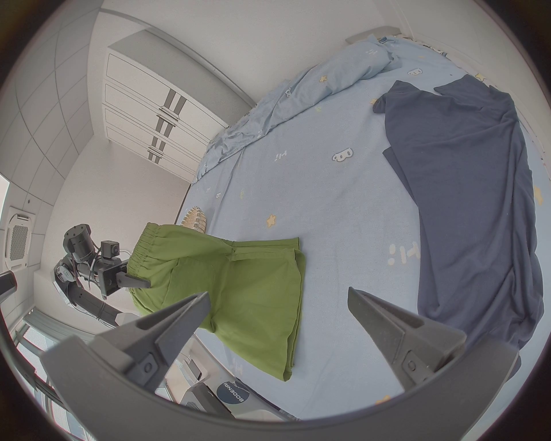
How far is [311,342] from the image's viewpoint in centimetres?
21.1

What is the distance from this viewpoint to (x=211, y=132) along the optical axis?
52.11 inches

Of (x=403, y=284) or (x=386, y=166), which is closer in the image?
(x=403, y=284)

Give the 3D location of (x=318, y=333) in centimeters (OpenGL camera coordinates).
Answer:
(7.4, -19.1, -21.0)

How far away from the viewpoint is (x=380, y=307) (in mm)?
57

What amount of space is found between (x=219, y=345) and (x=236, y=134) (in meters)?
0.963

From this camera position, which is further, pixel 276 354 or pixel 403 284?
pixel 276 354

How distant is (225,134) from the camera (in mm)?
909

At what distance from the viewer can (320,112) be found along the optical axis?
0.435 metres

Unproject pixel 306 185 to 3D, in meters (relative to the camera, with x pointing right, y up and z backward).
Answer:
(0.077, 0.086, -0.357)

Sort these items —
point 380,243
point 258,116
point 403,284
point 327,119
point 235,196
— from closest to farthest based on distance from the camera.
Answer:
1. point 403,284
2. point 380,243
3. point 327,119
4. point 235,196
5. point 258,116

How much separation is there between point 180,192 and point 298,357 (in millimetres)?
2969

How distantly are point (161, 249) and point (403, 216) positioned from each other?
17.09 inches

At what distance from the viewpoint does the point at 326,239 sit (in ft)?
0.895

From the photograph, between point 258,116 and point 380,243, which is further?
point 258,116

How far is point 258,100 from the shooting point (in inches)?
54.15

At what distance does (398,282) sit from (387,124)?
32.7 cm

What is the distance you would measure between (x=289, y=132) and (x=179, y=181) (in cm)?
263.7

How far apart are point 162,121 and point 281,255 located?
187.4 centimetres

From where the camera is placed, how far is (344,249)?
0.794 ft

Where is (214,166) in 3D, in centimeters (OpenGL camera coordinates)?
(-43.0, 39.0, -98.3)

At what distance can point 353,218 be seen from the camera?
25.3 cm

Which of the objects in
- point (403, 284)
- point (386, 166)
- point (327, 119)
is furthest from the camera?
point (327, 119)
